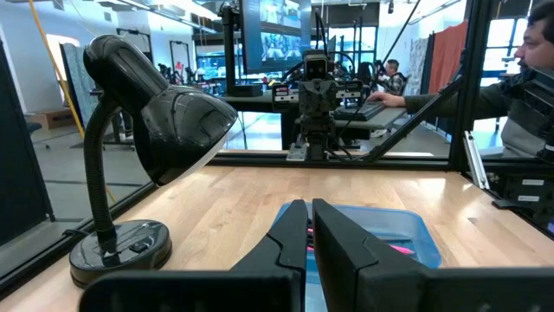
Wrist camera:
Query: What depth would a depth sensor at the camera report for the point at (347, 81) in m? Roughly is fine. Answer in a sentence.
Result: The distance between the lens and the point at (347, 81) is 0.58 m.
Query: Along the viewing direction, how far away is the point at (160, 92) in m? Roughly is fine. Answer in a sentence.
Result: From the lens, the point at (160, 92) is about 0.30 m away.
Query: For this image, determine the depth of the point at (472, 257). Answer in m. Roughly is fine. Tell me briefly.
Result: The depth of the point at (472, 257) is 0.38 m.
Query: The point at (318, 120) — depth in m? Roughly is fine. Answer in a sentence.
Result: The distance between the camera and the point at (318, 120) comes out to 0.73 m.
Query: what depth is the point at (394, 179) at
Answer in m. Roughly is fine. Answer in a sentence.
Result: In camera coordinates, the point at (394, 179) has a depth of 0.67 m.
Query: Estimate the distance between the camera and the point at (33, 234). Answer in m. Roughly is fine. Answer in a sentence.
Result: The point at (33, 234) appears at a camera distance of 2.00 m.
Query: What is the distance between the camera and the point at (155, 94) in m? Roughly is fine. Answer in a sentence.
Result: In this image, the depth of the point at (155, 94) is roughly 0.30 m.
